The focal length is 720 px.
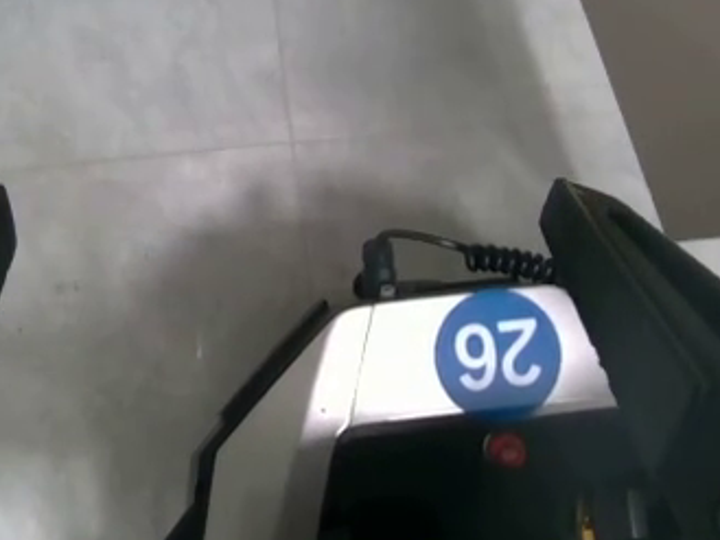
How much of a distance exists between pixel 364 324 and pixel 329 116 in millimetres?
315

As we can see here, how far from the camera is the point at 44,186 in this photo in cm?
68.1

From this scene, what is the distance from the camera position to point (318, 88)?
759 mm

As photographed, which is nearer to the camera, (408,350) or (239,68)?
(408,350)

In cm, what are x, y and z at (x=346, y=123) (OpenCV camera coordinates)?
(-1.7, -15.8, 76.6)

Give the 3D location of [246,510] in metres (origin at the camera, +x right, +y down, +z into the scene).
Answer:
(-0.081, 0.170, 0.499)

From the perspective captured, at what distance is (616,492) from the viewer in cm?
55.1

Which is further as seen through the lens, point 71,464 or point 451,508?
point 71,464

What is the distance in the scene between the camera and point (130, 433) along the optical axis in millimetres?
703

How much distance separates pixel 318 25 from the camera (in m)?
0.759

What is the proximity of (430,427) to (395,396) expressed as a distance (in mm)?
35

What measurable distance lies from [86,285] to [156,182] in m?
0.129

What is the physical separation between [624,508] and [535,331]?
13.7 cm

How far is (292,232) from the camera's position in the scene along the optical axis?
748mm

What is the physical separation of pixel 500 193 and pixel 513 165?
0.035m

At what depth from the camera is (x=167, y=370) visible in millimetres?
712

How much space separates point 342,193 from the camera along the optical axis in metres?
0.763

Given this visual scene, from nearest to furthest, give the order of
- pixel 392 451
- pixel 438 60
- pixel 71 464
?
pixel 392 451 < pixel 71 464 < pixel 438 60

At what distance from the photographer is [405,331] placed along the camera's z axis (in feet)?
1.746

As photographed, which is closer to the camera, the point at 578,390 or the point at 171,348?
the point at 578,390

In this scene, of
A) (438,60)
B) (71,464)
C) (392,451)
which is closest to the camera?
(392,451)

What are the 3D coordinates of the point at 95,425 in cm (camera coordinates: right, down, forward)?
(-27.0, 15.9, 69.3)

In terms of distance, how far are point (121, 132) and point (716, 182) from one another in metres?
0.529
